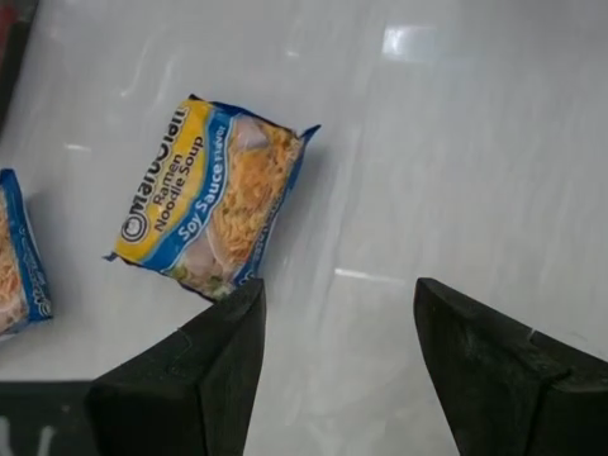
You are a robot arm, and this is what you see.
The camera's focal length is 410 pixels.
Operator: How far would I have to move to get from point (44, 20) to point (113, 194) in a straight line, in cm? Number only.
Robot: 19.3
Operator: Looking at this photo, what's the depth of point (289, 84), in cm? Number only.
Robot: 29.3
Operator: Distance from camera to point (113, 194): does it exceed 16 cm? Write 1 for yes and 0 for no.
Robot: 1
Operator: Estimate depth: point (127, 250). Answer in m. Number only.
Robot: 0.272
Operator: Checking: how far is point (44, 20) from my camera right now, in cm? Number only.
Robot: 37.4
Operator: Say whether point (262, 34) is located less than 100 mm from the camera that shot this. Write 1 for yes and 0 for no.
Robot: 0
